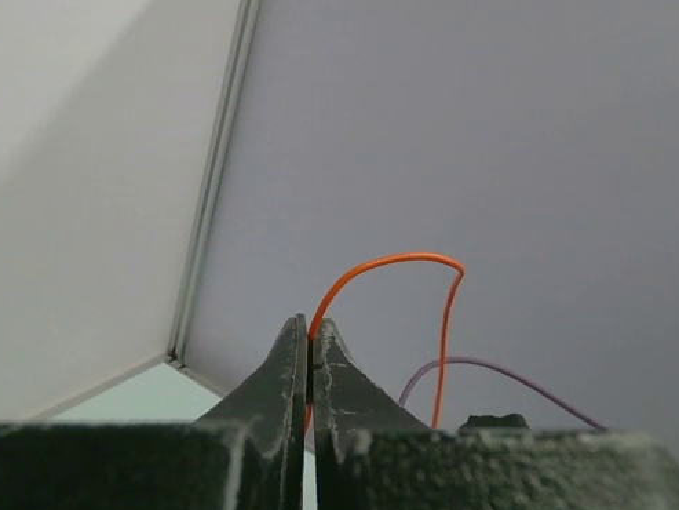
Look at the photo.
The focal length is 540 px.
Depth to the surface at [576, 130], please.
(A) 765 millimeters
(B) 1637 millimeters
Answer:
(A)
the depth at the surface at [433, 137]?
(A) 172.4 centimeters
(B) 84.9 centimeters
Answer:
(B)
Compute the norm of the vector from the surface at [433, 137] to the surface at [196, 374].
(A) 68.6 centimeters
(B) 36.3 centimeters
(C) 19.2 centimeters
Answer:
(A)
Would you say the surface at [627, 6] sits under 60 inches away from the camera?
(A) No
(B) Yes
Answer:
(B)
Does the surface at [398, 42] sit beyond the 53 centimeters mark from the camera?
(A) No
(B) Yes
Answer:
(B)
